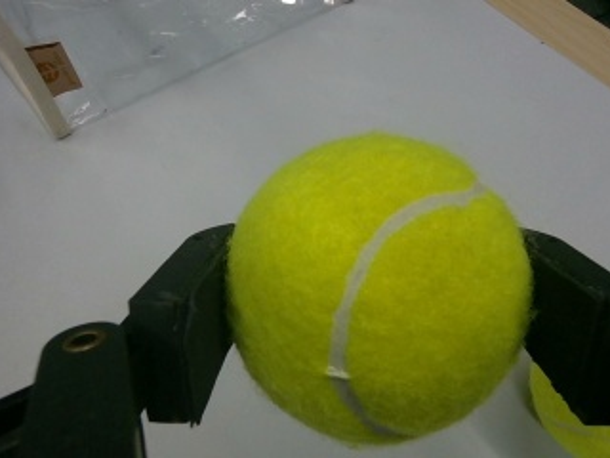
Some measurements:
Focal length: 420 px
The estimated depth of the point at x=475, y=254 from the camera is 72 millimetres.
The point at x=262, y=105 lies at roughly 289 millimetres from the camera.
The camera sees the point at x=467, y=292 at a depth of 70 millimetres.
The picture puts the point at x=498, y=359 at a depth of 74 millimetres.
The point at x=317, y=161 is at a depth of 81 millimetres.
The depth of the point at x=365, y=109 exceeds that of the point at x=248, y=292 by 207 millimetres.
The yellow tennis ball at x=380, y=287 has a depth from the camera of 68 millimetres.
